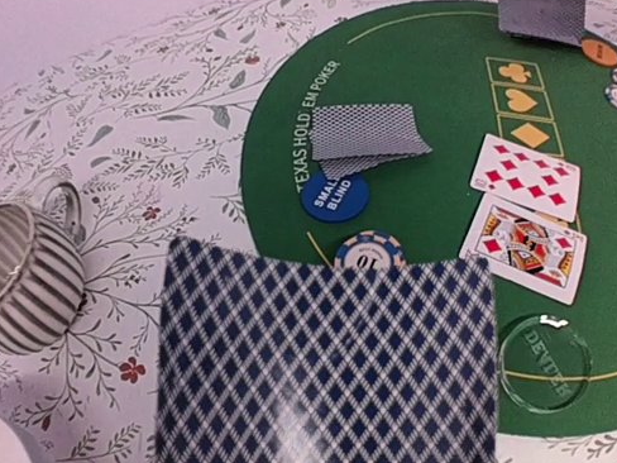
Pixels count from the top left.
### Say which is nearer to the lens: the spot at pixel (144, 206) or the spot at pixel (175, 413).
spot at pixel (175, 413)

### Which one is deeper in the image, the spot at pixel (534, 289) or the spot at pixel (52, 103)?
spot at pixel (52, 103)

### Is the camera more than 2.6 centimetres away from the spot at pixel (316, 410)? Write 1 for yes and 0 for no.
1

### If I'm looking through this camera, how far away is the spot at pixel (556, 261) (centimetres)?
25.9

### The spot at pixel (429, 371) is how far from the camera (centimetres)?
6.3

